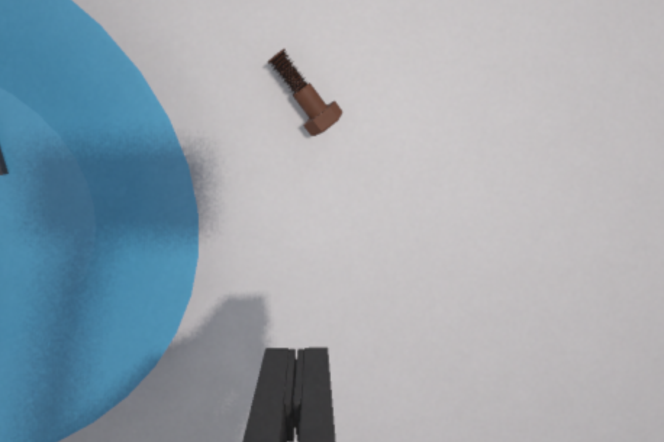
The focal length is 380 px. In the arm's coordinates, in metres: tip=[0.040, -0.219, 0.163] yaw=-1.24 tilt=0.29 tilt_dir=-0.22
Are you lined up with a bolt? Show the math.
Bolt: pixel (306, 96)
Going straight down, the gripper lands at: (286, 267)
Offset right in the picture: about 0.012 m
Offset up in the picture: about 0.084 m
Picture right, in the arm's axes = (cos(yaw), sin(yaw)) = (cos(-1.24), sin(-1.24)) = (0.325, -0.946)
Picture up, in the arm's axes = (-sin(yaw), cos(yaw)) = (0.946, 0.325)
Move = offset right * picture right + offset up * picture up = 0.012 * (0.325, -0.946) + 0.084 * (0.946, 0.325) = (0.083, 0.016) m
New position = tip + move = (0.040, -0.219) + (0.083, 0.016) = (0.123, -0.203) m
Distance to move = sqrt(0.083^2 + 0.016^2) = 0.085 m
Lined up (within 0.02 m)? 0.085 >= 0.02, so no
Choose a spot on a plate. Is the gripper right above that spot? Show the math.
Plate: pixel (31, 247)
Going straight down, the gripper lands at: (286, 267)
Offset right in the picture: about -0.108 m
Offset up in the picture: about 0.021 m
Picture right, in the arm's axes = (cos(yaw), sin(yaw)) = (cos(-1.24), sin(-1.24)) = (0.325, -0.946)
Picture up, in the arm's axes = (-sin(yaw), cos(yaw)) = (0.946, 0.325)
Move = offset right * picture right + offset up * picture up = -0.108 * (0.325, -0.946) + 0.021 * (0.946, 0.325) = (-0.015, 0.109) m
New position = tip + move = (0.040, -0.219) + (-0.015, 0.109) = (0.025, -0.110) m
Distance to move = sqrt((-0.015)^2 + 0.109^2) = 0.110 m
Lined up (within 0.02 m)? 0.110 >= 0.02, so no
